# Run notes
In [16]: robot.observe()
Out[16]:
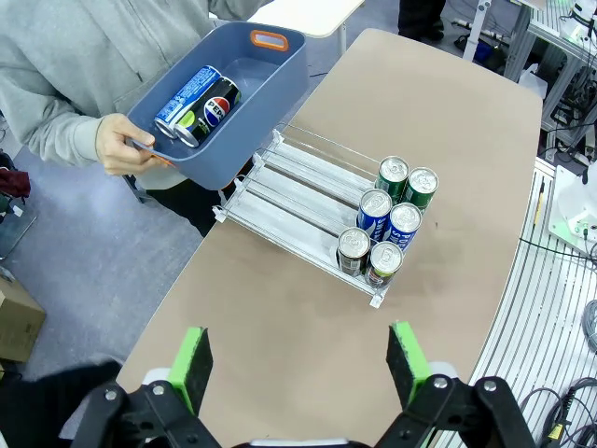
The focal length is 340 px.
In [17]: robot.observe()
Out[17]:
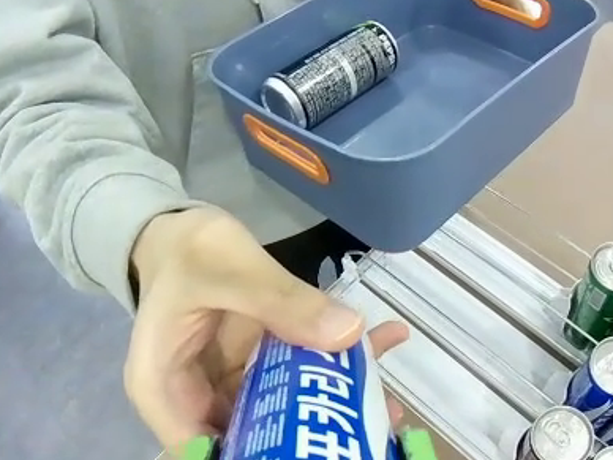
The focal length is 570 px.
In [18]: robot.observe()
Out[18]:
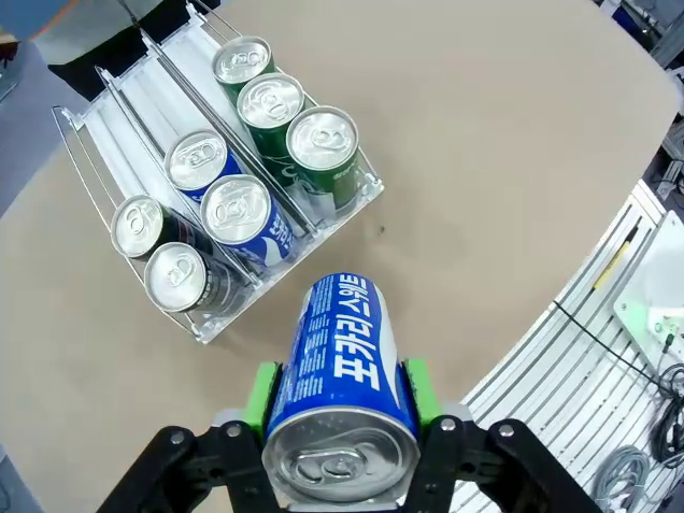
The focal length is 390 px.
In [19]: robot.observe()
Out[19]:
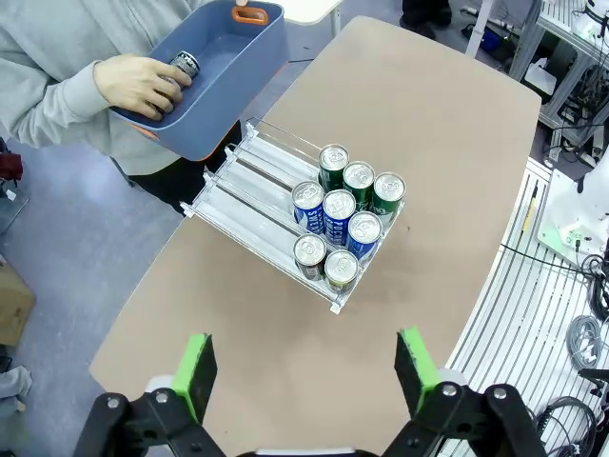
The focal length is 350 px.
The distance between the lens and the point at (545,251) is 73.2 cm.
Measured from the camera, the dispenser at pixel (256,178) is 70.8 cm away.
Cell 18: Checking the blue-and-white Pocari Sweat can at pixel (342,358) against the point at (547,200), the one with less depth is the blue-and-white Pocari Sweat can at pixel (342,358).
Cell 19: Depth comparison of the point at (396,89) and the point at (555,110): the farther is the point at (555,110).
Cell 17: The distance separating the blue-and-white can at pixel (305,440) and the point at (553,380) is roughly 49.7 cm.
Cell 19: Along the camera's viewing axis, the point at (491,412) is 8.5 cm out.
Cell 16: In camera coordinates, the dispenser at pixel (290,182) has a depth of 71.3 cm.
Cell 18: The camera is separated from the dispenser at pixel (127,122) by 43.2 cm.
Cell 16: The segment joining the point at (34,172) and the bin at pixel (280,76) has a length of 261.2 cm.
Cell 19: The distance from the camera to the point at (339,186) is 59.1 cm.
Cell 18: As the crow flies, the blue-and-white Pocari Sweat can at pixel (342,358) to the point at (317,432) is 2.8 cm.
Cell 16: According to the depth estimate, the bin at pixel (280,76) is 47.7 cm from the camera.
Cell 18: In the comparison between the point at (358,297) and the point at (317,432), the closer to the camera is the point at (317,432).
